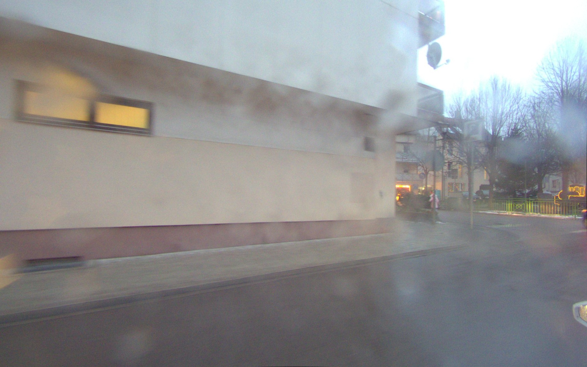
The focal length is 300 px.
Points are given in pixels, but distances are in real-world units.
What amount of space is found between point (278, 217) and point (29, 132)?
5274 millimetres

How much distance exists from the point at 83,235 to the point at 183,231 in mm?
1828

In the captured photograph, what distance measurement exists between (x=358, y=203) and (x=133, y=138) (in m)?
6.38

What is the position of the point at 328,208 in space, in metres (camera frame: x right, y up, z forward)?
(0.97, -0.64, 8.80)

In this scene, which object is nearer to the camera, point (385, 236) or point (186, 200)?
point (186, 200)

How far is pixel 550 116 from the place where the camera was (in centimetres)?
2186

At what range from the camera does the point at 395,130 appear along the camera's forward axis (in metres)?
12.2

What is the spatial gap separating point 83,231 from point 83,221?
0.57 feet

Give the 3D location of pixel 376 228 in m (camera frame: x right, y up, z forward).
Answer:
(2.66, -1.35, 9.85)

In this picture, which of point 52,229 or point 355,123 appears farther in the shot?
point 355,123

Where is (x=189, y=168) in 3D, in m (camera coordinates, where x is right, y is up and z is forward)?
(-2.38, 0.36, 6.74)

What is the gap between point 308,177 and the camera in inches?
332

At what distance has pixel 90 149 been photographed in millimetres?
5792

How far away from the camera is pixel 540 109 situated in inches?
814

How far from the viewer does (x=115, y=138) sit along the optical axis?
5.99 metres

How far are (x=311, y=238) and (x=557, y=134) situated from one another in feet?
77.2

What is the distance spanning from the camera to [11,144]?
5197mm

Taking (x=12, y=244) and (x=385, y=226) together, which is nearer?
(x=12, y=244)

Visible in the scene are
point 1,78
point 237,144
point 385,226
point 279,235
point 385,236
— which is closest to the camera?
point 1,78

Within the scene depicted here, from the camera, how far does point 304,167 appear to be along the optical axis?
8.36 metres

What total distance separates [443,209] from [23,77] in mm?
20840

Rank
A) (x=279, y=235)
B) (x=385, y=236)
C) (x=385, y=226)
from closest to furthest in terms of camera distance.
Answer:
(x=279, y=235) < (x=385, y=236) < (x=385, y=226)

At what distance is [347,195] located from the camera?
30.1ft
